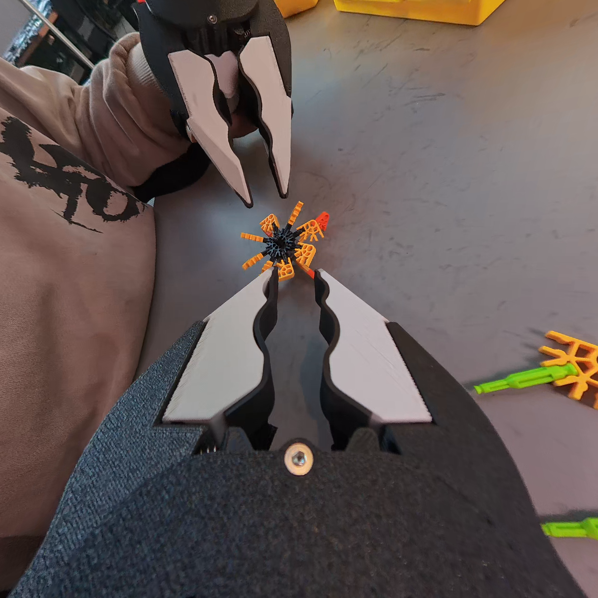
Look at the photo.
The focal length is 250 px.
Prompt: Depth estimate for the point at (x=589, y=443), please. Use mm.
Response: Approximately 99 millimeters

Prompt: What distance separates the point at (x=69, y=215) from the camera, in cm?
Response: Approximately 24.8 centimeters

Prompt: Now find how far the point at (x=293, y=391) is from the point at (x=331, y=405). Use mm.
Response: Approximately 97 millimeters

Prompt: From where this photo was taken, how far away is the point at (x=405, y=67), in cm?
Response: Approximately 21.2 centimeters

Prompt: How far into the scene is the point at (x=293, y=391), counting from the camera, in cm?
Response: Approximately 16.4 centimeters

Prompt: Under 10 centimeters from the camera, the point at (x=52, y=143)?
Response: No

